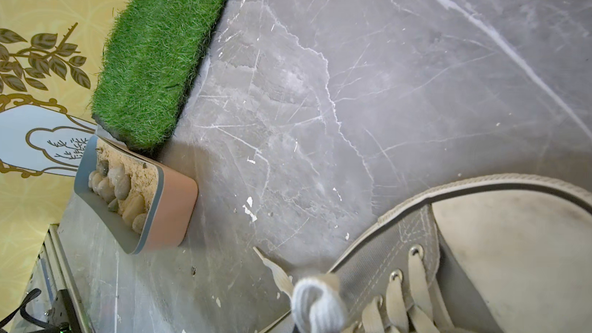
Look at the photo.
[request] The gripper tips — how far from the shoe near (520, 255) in centimeters?
[reply] 8.6 centimetres
[request] For alignment with the oblong tray near (177, 214), what lateral step should the arm take in centimeters?
[reply] left by 15.0 centimetres
[request] 7 centimetres forward along the gripper axis — would that still leave it short of the oblong tray near (177, 214)? Reply YES or NO.
[reply] YES
